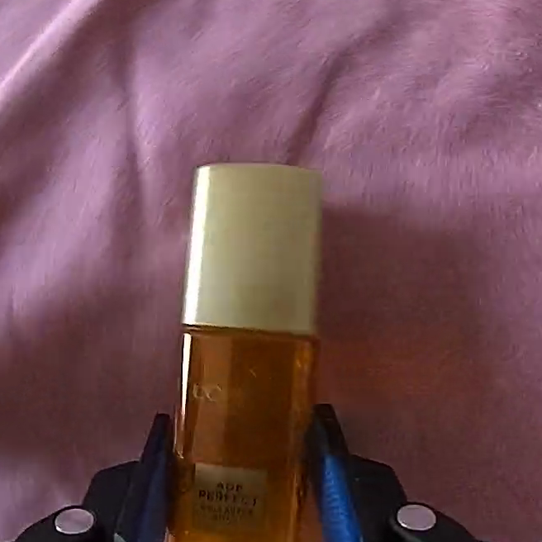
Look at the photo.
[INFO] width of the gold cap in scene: 2.7 centimeters.
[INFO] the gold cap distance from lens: 10.4 centimeters.
